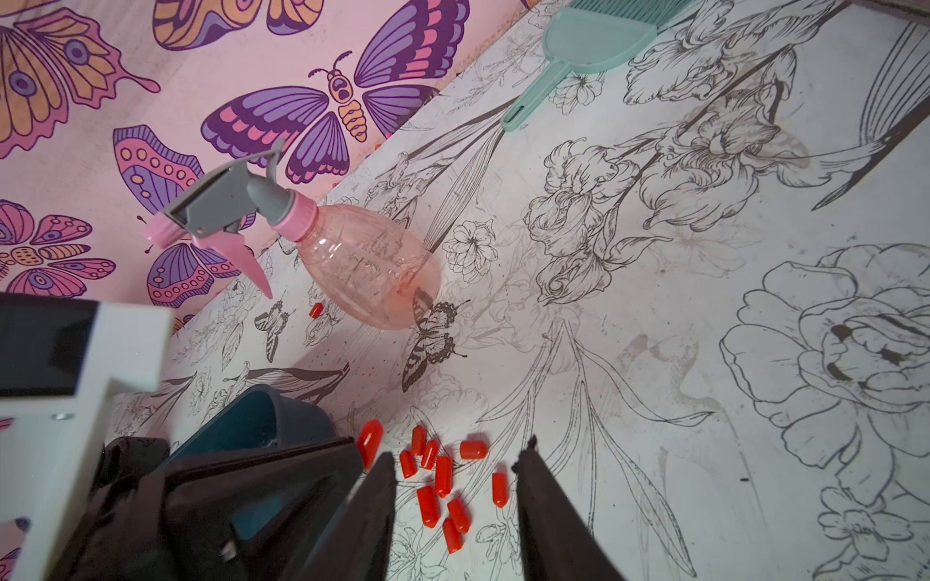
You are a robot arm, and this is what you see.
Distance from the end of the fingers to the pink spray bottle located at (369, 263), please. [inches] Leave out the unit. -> 6.9
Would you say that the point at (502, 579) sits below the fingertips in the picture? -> yes
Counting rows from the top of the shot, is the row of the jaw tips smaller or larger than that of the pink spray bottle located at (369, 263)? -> larger
